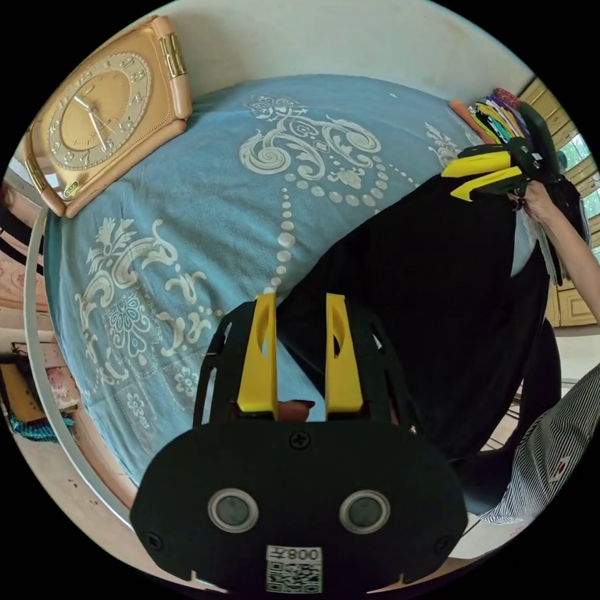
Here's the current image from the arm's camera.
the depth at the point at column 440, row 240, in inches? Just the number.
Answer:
8.4
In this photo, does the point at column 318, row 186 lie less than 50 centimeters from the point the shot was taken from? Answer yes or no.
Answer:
yes
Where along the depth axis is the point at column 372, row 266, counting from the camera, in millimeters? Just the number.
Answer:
180
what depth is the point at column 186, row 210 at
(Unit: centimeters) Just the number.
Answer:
19.6
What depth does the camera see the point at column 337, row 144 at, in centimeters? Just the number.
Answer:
22.4
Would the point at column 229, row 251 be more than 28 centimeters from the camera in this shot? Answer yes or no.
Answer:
no
